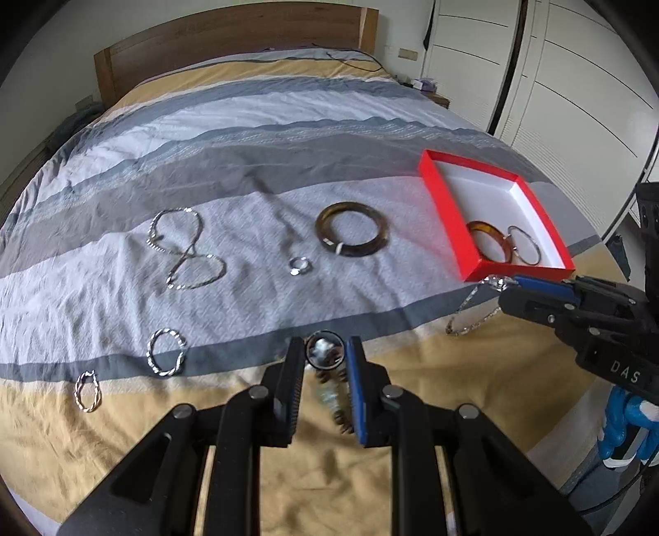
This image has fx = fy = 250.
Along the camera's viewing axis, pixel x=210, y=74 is 0.801 metres out.
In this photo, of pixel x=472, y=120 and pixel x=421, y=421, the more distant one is pixel x=472, y=120.
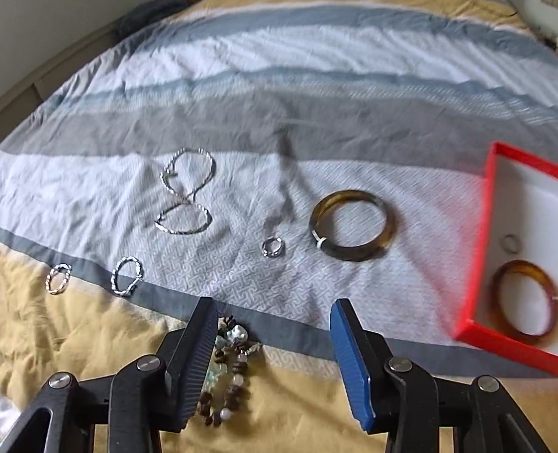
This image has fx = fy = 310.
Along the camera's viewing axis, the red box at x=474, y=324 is 0.160 metres out.
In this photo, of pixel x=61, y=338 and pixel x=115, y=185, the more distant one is pixel x=115, y=185.
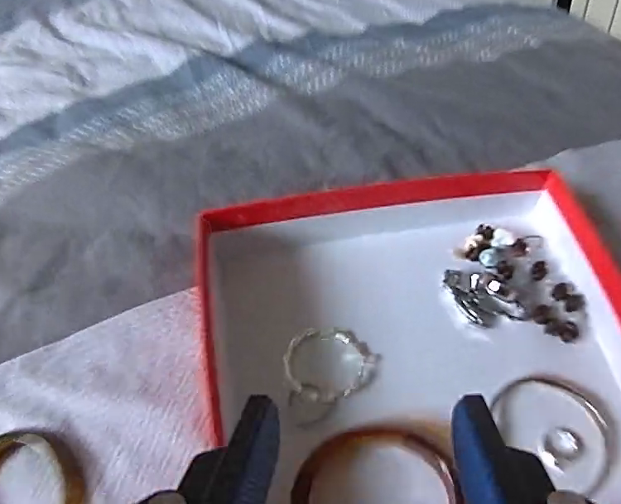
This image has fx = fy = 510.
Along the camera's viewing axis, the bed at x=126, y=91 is 0.427 metres out.
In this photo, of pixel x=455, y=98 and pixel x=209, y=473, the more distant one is pixel x=455, y=98.
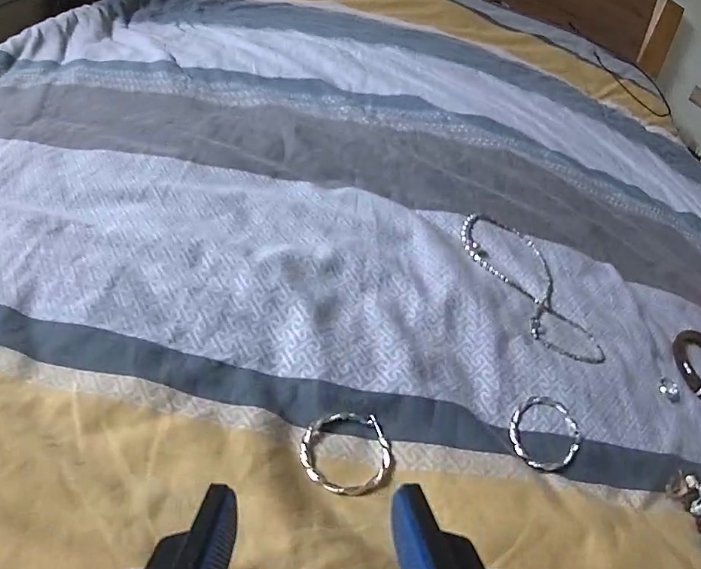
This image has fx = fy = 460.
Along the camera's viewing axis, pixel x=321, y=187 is 0.337 metres out.
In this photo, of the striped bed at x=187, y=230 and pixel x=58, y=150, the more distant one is pixel x=58, y=150.
